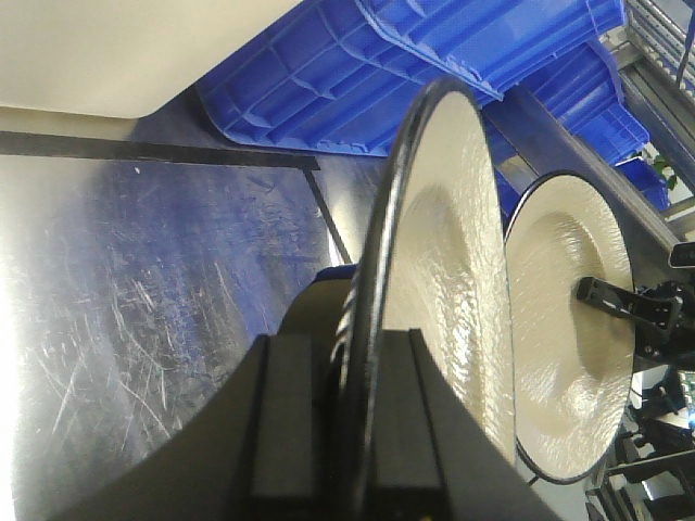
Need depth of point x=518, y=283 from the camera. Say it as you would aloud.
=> Thirty-six centimetres
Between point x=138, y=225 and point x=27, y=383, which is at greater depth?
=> Point x=138, y=225
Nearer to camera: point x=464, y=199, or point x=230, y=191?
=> Point x=464, y=199
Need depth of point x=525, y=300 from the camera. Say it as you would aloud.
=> Thirty-seven centimetres
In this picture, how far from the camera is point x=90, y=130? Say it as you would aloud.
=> Thirty-six centimetres
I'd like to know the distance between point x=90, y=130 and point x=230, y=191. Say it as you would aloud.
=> Thirteen centimetres
